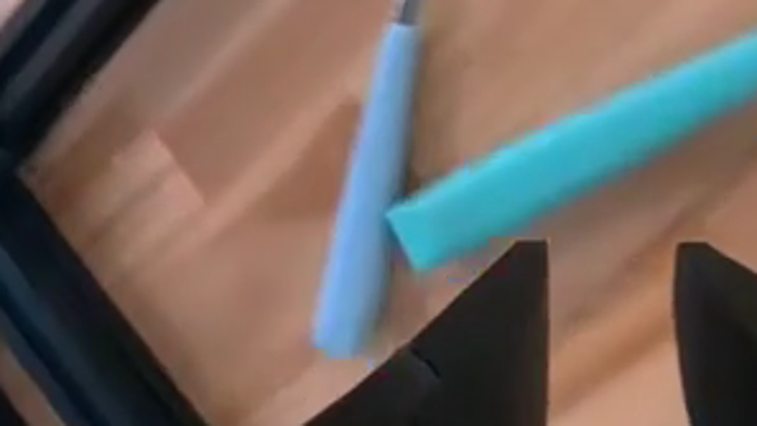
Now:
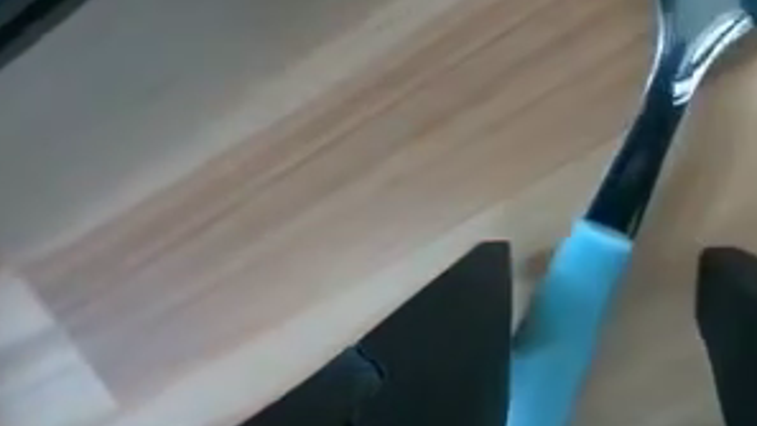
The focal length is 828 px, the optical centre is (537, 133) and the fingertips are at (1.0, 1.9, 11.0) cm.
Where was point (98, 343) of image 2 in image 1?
[194, 163]
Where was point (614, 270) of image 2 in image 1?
[409, 44]
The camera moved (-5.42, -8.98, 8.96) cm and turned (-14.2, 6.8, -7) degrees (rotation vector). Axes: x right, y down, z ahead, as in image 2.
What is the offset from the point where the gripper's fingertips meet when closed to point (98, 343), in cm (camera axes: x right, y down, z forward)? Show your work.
Match in image 1: (194, 163)
Lens distortion: small
Without the rotation = (194, 163) rotated by (14.2, -6.8, 7) degrees = (72, -102)
Parallax in y = -102 − 343 = -445 px
Pixels from centre = -102 − 133 = -235 px
Depth = (focal length × move down − pixels from centre × move ahead) / parallax = (828 × (-8.98) − (-235) × 8.96) / (-445) = (-7435.44 − (-2105.6)) / (-445) = -5329.84 / (-445) = 12.0 cm
Right of the camera = (x − centre x) × depth / focal length = (98 − 537) × 12.0 / 828 = -6.4 cm
Down from the camera = (y − centre y) × depth / focal length = (343 − 133) × 12.0 / 828 = 3.0 cm
From the fingertips = (right, down, depth) − fingertips = (-6.4, 3.0, 12.0) − (1.0, 1.9, 11.0) = (-7.4, 1.1, 1.0) cm
Between the fingers? no
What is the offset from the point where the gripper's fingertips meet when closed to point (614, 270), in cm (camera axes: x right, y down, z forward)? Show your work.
Match in image 1: (409, 44)
Lens distortion: small
Without the rotation = (409, 44) rotated by (14.2, -6.8, 7) degrees = (320, -202)
Parallax in y = -202 − 270 = -472 px
Pixels from centre = -202 − 133 = -335 px
Depth = (focal length × move down − pixels from centre × move ahead) / parallax = (828 × (-8.98) − (-335) × 8.96) / (-472) = (-7435.44 − (-3001.6)) / (-472) = -4433.84 / (-472) = 9.4 cm
Right of the camera = (x − centre x) × depth / focal length = (614 − 537) × 9.4 / 828 = 0.9 cm
Down from the camera = (y − centre y) × depth / focal length = (270 − 133) × 9.4 / 828 = 1.6 cm
From the fingertips = (right, down, depth) − fingertips = (0.9, 1.6, 9.4) − (1.0, 1.9, 11.0) = (-0.1, -0.3, -1.6) cm
Between the fingers? yes
